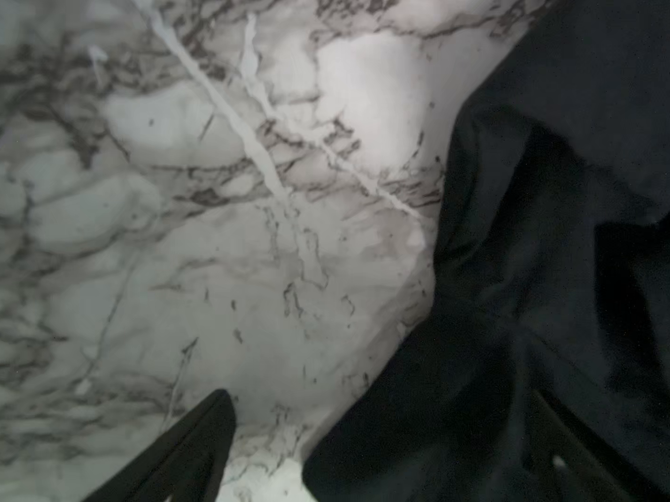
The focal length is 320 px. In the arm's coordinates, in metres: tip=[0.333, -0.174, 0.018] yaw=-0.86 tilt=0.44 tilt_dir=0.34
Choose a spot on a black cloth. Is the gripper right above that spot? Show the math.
Black cloth: pixel (570, 262)
Where the gripper would land: (370, 384)
Error right in the picture ~ 0.067 m
Error up in the picture ~ 0.038 m
Picture right, in the arm's axes = (cos(yaw), sin(yaw)) = (cos(-0.86), sin(-0.86)) = (0.652, -0.758)
Picture up, in the arm's axes = (-sin(yaw), cos(yaw)) = (0.758, 0.652)
Move = error right * picture right + error up * picture up = 0.067 * (0.652, -0.758) + 0.038 * (0.758, 0.652) = (0.072, -0.026) m
New position = tip + move = (0.333, -0.174) + (0.072, -0.026) = (0.405, -0.200) m
Distance to move = sqrt(0.072**2 + (-0.026)**2) = 0.077 m
Lined up (within 0.02 m)? 0.077 >= 0.02, so no
